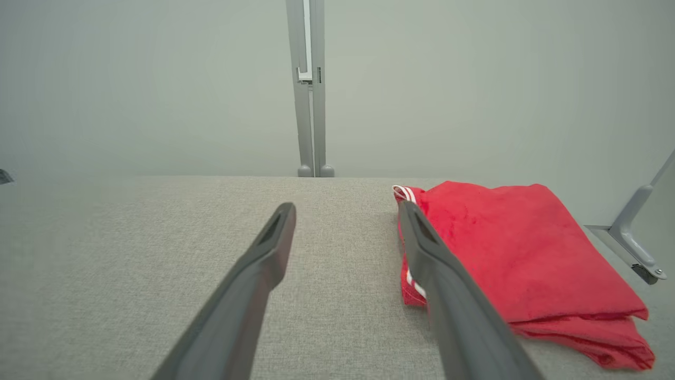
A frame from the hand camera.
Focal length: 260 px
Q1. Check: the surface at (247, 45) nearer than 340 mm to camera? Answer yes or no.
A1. no

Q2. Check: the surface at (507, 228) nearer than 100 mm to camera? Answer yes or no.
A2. no

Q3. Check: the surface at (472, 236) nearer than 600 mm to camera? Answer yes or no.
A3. yes

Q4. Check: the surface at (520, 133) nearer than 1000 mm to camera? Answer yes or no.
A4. yes

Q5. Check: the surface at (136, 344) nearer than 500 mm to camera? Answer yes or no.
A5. yes

